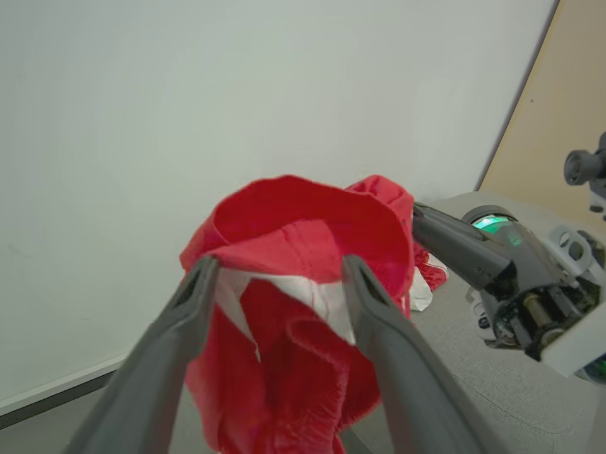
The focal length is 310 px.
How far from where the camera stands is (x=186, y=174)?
555 mm

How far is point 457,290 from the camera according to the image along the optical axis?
0.569 m

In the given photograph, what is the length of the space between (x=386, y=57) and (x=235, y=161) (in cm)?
48.3

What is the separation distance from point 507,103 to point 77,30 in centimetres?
174.4

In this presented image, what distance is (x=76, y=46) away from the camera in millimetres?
373

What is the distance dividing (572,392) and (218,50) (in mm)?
744

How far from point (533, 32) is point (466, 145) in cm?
56.3

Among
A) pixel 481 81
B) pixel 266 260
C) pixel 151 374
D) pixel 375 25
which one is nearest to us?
pixel 151 374

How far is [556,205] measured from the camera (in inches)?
57.48

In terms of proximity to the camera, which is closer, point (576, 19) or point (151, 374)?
point (151, 374)

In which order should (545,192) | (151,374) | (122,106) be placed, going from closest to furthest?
(151,374), (122,106), (545,192)

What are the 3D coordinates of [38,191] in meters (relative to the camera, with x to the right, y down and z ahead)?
(-0.383, -0.053, 0.400)

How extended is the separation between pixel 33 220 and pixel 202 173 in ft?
0.931

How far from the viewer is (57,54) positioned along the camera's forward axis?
36.2 centimetres

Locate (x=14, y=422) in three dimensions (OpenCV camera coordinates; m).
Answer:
(-0.551, 0.376, 0.490)

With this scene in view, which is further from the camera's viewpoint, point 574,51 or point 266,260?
point 574,51

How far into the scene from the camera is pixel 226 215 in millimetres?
123

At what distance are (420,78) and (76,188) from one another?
0.927 metres

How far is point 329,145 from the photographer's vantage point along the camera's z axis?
2.613 ft

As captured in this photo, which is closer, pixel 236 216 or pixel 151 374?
pixel 151 374

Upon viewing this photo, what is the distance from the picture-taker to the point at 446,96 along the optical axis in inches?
43.01

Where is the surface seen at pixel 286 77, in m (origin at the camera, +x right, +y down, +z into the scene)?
(-0.035, -0.299, 0.622)

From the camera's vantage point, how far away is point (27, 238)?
411 millimetres
